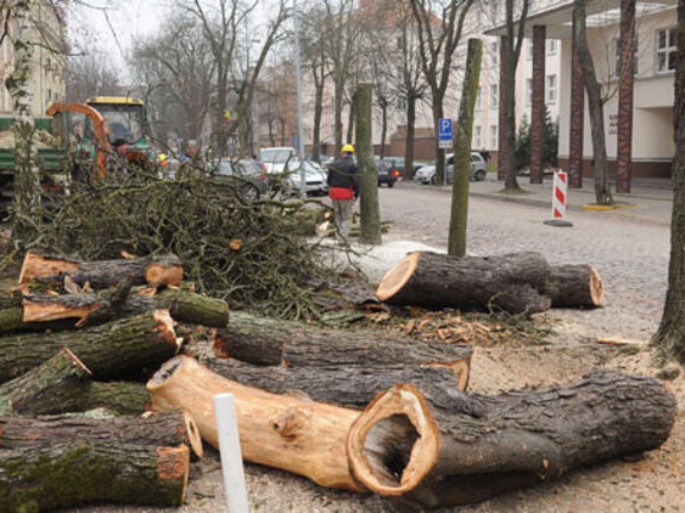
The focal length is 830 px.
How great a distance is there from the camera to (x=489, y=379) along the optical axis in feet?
19.8

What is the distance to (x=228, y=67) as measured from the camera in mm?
44894

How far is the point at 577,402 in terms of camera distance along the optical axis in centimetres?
434

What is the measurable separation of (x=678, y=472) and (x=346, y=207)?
11.5 metres

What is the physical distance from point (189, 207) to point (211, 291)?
1.17 meters

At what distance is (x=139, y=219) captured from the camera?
8907 mm

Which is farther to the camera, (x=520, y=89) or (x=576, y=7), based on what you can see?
(x=520, y=89)

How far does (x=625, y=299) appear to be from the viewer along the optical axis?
9.22m

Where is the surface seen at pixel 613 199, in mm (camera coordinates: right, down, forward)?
(8275, -1726, 25484)

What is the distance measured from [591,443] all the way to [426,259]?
11.8 feet

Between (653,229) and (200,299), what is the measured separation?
14016 millimetres

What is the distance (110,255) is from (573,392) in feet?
19.5

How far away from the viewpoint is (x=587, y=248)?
1417 cm

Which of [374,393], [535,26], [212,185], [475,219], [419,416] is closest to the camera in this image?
[419,416]

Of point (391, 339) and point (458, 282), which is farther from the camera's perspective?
point (458, 282)

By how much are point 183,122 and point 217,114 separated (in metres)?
16.2

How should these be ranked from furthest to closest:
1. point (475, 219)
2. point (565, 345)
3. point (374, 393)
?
point (475, 219) → point (565, 345) → point (374, 393)

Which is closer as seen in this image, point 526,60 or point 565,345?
point 565,345

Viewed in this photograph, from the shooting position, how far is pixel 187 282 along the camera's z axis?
25.5 feet

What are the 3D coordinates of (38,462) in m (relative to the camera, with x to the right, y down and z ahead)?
(-1.40, 0.95, 3.79)

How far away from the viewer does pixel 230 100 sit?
227 ft

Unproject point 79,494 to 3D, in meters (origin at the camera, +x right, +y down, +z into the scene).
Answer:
(-1.22, 1.11, 3.84)

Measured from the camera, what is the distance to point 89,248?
8.95 m
